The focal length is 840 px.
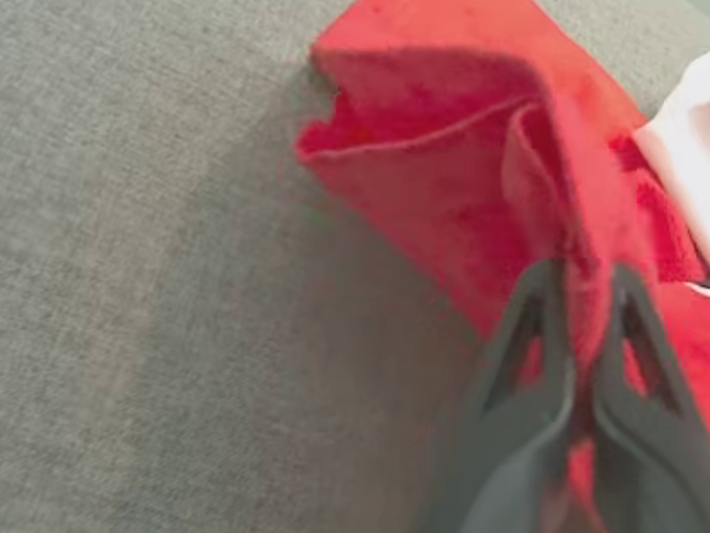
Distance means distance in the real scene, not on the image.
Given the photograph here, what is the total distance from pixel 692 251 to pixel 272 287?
141 millimetres

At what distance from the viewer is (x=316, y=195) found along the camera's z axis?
23.8cm

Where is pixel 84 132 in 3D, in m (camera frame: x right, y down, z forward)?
(-0.062, -0.032, 0.216)

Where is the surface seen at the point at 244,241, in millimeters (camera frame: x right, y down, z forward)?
(-27, -6, 222)

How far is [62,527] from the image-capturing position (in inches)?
7.10

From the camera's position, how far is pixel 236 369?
0.679 feet

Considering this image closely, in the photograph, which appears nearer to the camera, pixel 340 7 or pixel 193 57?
pixel 193 57

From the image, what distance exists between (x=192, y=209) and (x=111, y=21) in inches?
2.22

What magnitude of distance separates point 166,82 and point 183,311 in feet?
0.211

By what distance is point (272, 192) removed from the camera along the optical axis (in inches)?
9.12

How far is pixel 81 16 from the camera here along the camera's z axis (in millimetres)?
230

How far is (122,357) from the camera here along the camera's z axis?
0.198 meters

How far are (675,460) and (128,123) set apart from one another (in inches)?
7.03

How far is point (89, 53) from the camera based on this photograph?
0.741 feet

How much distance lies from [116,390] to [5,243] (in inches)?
1.54

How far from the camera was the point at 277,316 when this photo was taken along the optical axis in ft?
0.713

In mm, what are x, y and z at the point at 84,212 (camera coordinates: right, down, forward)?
(-60, -12, 207)

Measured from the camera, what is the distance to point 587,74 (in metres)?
0.308
